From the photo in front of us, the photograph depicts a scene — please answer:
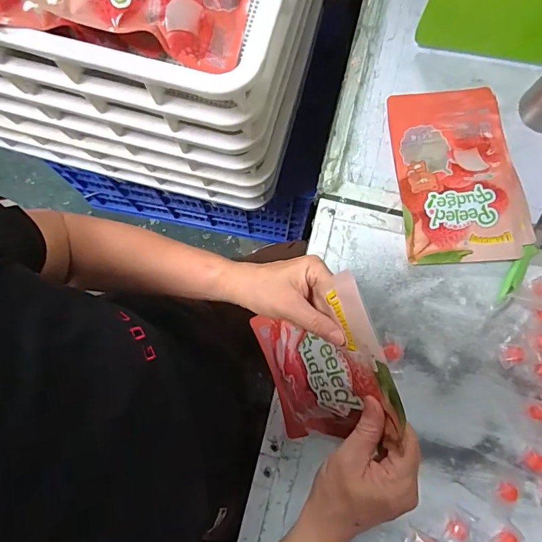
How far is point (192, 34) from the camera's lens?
0.425 meters

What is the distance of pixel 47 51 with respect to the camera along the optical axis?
410 millimetres

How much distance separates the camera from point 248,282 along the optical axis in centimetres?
38.7

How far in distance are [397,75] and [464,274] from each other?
323 millimetres

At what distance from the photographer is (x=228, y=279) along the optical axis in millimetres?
400

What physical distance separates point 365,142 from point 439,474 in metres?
0.468

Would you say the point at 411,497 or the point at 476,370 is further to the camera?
the point at 476,370

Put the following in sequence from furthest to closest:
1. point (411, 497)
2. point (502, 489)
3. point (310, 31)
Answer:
point (310, 31) → point (502, 489) → point (411, 497)

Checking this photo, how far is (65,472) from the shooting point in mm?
525

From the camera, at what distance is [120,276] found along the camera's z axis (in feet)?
1.366

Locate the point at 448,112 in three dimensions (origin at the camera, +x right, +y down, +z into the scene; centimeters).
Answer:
(26.4, -23.6, 59.2)

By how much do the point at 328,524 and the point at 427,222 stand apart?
15.58 inches

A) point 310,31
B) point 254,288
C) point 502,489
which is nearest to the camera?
point 254,288

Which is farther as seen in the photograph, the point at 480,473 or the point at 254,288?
the point at 480,473

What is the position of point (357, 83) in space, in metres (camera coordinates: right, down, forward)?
(0.134, -0.289, 0.615)

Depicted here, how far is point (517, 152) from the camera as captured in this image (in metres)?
0.586

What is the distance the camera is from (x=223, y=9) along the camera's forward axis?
0.446 meters

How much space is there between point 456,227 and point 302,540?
42.8 centimetres

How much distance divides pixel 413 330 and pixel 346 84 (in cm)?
38.0

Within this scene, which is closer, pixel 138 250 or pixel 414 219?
pixel 138 250

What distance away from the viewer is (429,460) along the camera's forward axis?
0.509m

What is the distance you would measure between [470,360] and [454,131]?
0.331 m

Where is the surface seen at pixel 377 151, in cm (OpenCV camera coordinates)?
(16.0, -17.9, 59.4)
